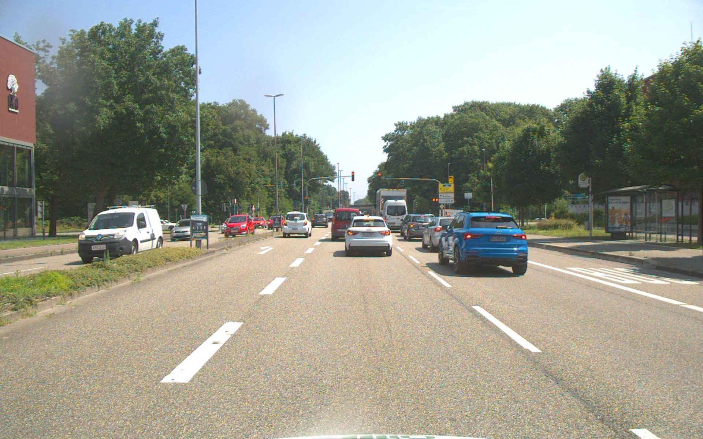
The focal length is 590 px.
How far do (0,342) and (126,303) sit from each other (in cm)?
309

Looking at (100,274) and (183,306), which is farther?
(100,274)

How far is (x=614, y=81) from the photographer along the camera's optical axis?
1230 inches

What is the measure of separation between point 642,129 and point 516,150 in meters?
21.8

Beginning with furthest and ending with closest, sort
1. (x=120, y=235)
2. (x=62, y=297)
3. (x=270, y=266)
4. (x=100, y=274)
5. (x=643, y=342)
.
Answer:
(x=120, y=235)
(x=270, y=266)
(x=100, y=274)
(x=62, y=297)
(x=643, y=342)

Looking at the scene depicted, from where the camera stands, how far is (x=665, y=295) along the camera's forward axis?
11.8 m

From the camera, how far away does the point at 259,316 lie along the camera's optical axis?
8.94 m

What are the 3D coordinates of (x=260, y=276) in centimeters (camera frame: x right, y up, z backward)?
(-239, -143, -1456)

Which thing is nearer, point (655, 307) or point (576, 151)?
point (655, 307)

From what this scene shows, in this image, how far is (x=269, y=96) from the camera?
46383 mm

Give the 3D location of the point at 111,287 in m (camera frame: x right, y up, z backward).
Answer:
(-5.01, -1.39, -12.06)

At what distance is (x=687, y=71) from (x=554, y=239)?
10.9 metres

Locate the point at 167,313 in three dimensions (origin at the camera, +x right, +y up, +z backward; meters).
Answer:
(-2.94, -1.44, -9.15)

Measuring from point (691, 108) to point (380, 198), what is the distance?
3580 centimetres

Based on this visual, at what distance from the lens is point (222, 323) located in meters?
8.31

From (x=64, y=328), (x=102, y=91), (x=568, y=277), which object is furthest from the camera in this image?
(x=102, y=91)

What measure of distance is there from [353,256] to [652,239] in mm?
16204

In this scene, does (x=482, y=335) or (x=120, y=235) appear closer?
(x=482, y=335)

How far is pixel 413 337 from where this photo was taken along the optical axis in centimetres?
747

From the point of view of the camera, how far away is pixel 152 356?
21.1 ft

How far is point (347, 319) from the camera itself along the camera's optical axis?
28.4 feet

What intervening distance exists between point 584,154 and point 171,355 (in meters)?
29.2

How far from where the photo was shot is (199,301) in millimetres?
10448
